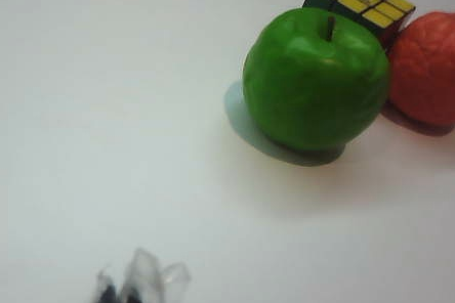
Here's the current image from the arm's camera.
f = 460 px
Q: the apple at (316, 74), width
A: 7.5 cm
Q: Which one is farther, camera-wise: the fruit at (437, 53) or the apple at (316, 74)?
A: the fruit
